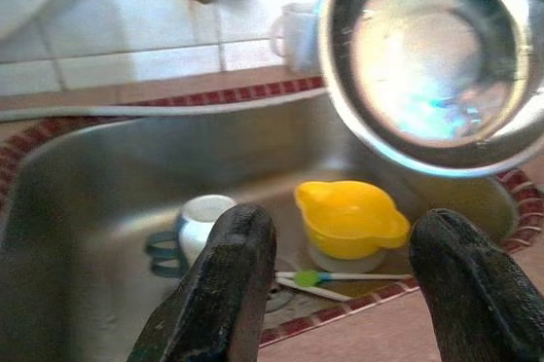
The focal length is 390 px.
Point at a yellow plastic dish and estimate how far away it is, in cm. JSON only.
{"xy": [351, 219], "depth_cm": 45.5}
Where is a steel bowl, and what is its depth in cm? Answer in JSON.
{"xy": [454, 71], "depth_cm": 23.2}
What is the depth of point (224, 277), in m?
0.069
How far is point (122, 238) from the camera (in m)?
0.446
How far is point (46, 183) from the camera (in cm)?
36.8
